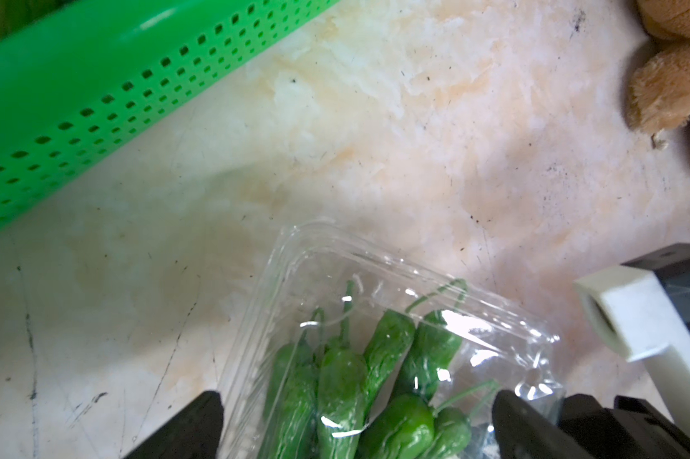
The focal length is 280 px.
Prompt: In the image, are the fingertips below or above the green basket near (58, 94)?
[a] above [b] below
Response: [b] below

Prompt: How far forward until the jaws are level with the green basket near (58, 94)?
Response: 0.020 meters

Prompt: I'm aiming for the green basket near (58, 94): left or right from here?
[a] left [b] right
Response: [a] left

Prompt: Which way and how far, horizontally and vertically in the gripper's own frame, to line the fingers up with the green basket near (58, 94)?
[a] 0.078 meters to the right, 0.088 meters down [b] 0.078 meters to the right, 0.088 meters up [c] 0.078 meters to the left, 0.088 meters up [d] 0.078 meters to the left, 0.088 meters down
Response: [c] 0.078 meters to the left, 0.088 meters up

